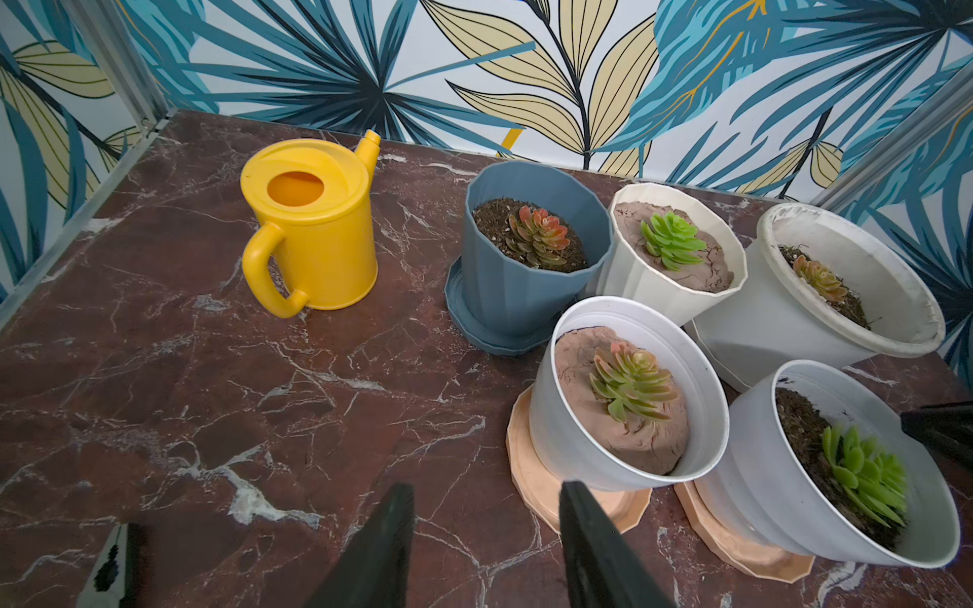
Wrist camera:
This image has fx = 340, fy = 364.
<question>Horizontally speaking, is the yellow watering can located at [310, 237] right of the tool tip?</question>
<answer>nope</answer>
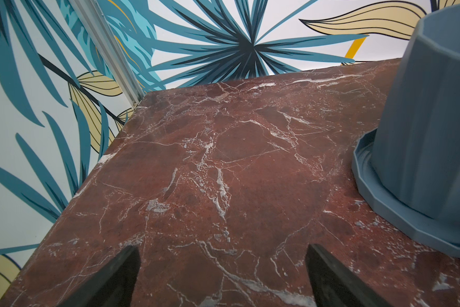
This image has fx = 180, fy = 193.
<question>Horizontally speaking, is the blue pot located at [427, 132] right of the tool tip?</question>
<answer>yep</answer>
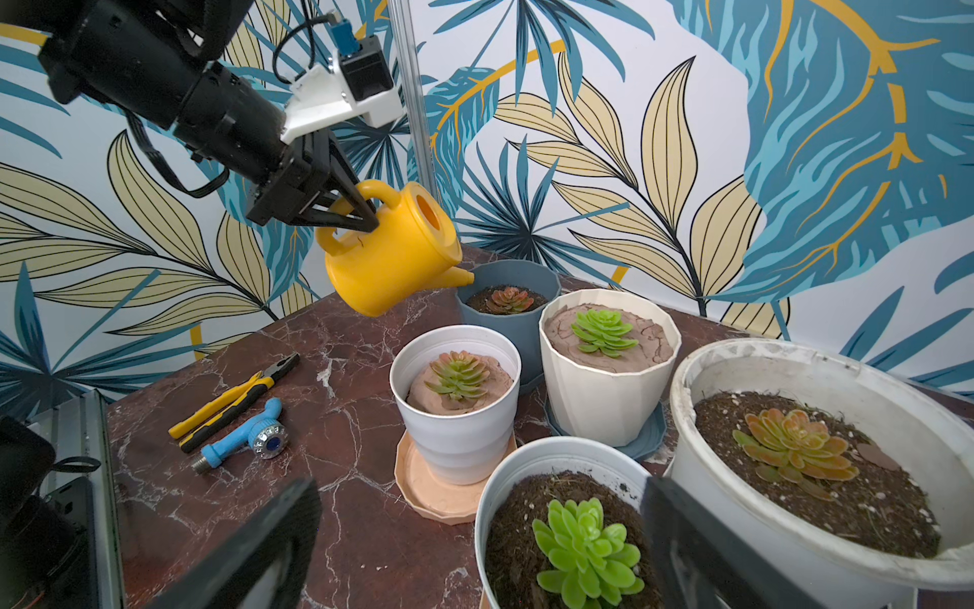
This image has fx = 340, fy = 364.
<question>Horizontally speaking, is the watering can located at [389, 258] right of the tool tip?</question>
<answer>nope</answer>
